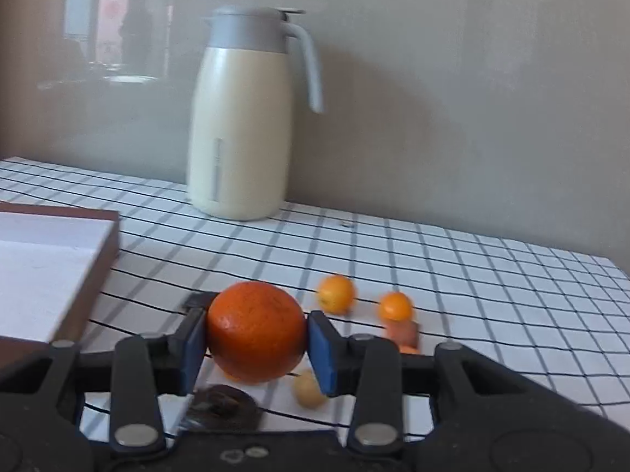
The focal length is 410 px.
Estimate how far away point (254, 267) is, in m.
0.420
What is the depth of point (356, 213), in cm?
61.2
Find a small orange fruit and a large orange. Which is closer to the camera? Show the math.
Small orange fruit: at (336, 294), depth ≈ 33.9 cm
Large orange: at (256, 328), depth ≈ 12.7 cm
Comparison: 12.7 < 33.9
Answer: large orange
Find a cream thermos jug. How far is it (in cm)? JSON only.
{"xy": [241, 107], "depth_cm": 47.0}
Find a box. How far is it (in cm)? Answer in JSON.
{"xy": [41, 264], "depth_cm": 36.4}
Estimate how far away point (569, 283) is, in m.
0.428
